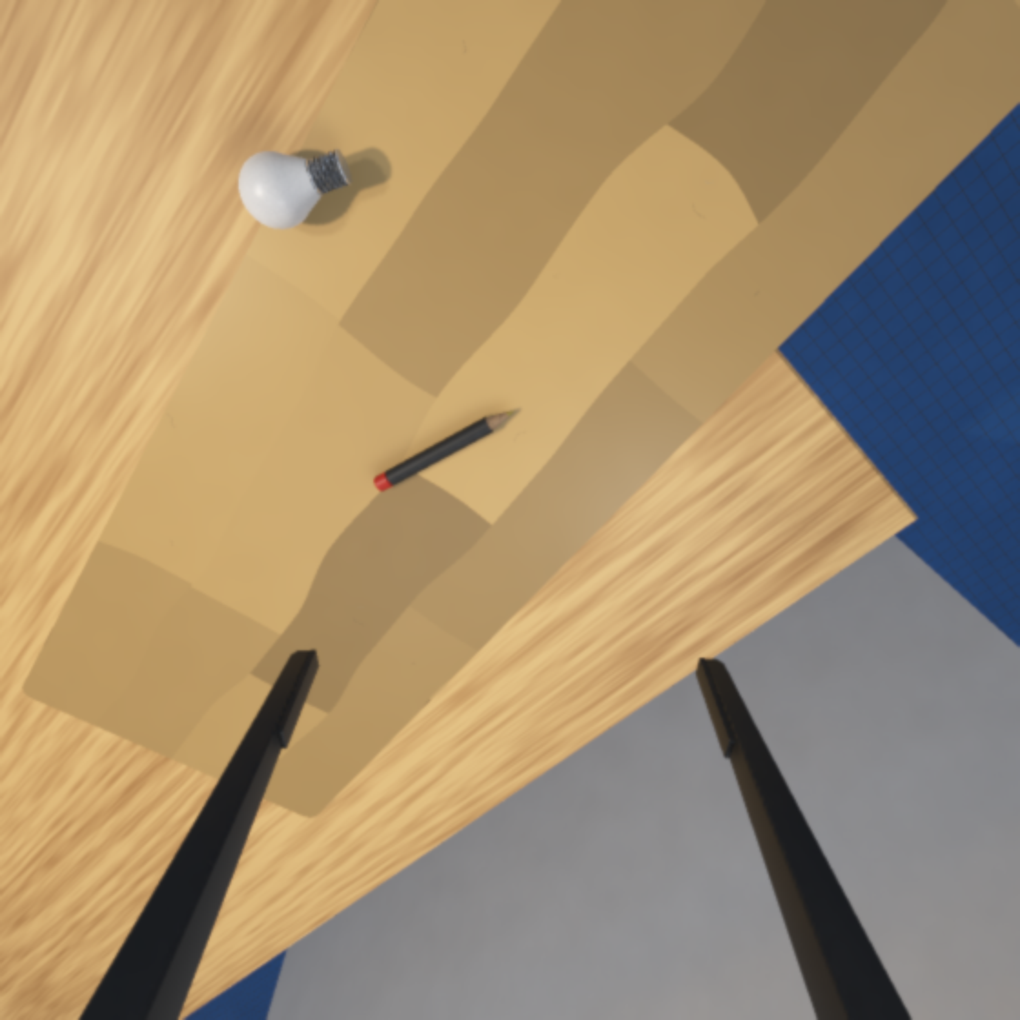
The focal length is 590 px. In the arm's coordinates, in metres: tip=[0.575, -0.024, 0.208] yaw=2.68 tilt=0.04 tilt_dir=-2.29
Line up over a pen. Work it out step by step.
Pen: pixel (439, 450)
Where the gripper would land: (509, 379)
Error right in the image ≈ -0.035 m
Error up in the image ≈ -0.037 m
Image right, in the arm's axes = (cos(yaw), sin(yaw)) = (cos(2.68), sin(2.68)) = (-0.895, 0.445)
Image up, in the arm's axes = (-sin(yaw), cos(yaw)) = (-0.445, -0.895)
Move = error right × image right + error up × image up = -0.035 × (-0.895, 0.445) + (-0.037) × (-0.445, -0.895) = (0.048, 0.018) m
Target = tip + move = (0.575, -0.024) + (0.048, 0.018) = (0.623, -0.006) m
Distance to move = √(0.048² + 0.018²) = 0.051 m
Lined up before the move (within 0.02 m)? 0.051 ≥ 0.02, so no
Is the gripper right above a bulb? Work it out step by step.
Bulb: pixel (288, 184)
Where the gripper would land: (509, 379)
Error right in the image ≈ -0.089 m
Error up in the image ≈ 0.085 m
Image right, in the arm's axes = (cos(yaw), sin(yaw)) = (cos(2.68), sin(2.68)) = (-0.895, 0.445)
Image up, in the arm's axes = (-sin(yaw), cos(yaw)) = (-0.445, -0.895)
Move = error right × image right + error up × image up = -0.089 × (-0.895, 0.445) + 0.085 × (-0.445, -0.895) = (0.042, -0.116) m
Target = tip + move = (0.575, -0.024) + (0.042, -0.116) = (0.617, -0.140) m
Distance to move = √(0.042² + (-0.116)²) = 0.123 m
Lined up (within 0.02 m)? 0.123 ≥ 0.02, so no
